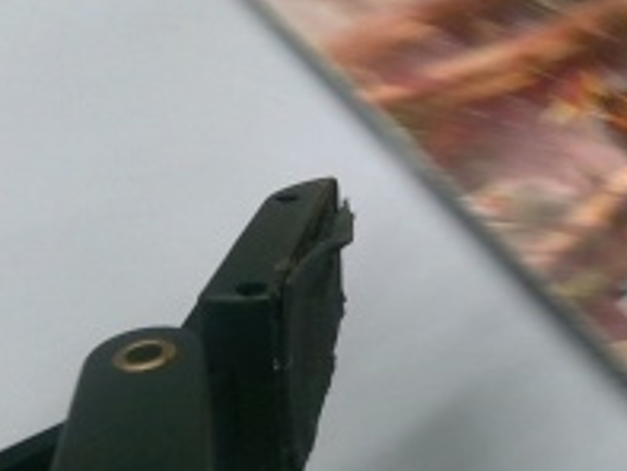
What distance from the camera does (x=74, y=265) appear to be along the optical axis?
0.516ft

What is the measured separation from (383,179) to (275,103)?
3.7 centimetres

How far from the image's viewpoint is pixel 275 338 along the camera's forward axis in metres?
0.07

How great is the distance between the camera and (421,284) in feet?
0.48

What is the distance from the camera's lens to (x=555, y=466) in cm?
12.2

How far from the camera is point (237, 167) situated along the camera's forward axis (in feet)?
0.56

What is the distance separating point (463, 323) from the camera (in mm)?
140

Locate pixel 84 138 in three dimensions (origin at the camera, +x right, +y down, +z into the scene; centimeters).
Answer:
(-5.5, -2.4, 17.8)

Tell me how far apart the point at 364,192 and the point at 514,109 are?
0.04 meters

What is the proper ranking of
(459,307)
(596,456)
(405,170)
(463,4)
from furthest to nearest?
1. (463,4)
2. (405,170)
3. (459,307)
4. (596,456)

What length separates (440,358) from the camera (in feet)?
0.45

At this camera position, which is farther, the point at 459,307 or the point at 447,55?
the point at 447,55

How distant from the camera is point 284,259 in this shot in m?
0.08

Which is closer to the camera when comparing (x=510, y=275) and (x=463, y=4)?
(x=510, y=275)

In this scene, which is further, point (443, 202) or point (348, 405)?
point (443, 202)

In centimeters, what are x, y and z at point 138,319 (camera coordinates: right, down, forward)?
(-3.4, 1.7, 14.8)

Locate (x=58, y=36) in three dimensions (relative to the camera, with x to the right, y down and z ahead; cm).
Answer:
(-6.9, -5.5, 20.1)

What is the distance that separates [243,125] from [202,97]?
16mm

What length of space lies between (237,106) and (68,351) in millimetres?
71

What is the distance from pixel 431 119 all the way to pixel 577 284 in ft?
0.18

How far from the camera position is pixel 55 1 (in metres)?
0.21

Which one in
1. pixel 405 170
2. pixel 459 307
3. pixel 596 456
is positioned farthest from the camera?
pixel 405 170

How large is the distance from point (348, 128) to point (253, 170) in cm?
2.6
